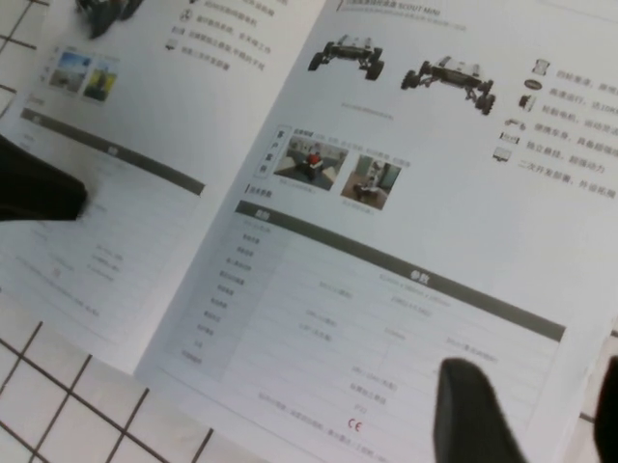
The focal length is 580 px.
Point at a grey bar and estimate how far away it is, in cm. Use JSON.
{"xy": [544, 327], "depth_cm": 27.1}
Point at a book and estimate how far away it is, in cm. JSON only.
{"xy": [349, 193], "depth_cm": 31.0}
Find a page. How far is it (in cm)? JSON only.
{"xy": [149, 96], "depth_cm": 36.1}
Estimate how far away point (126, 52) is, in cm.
38.2
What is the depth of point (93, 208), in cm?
35.2
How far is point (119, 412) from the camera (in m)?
0.339
